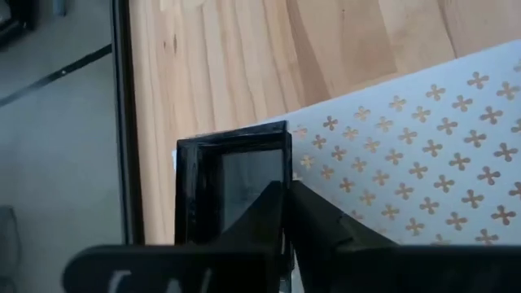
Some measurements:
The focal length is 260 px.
Based on this wrist cam shot, is the white board @ (423, 129) left of where the TCP is now? (yes/no)
No.

I need the distance from the fingertips to the square plate @ (236, 183). Round it. Don't use digits.
Three centimetres.

In the end effector frame, what up/down move lines me up with the white board @ (423, 129)? Round it. Don't use digits.
Two centimetres up.

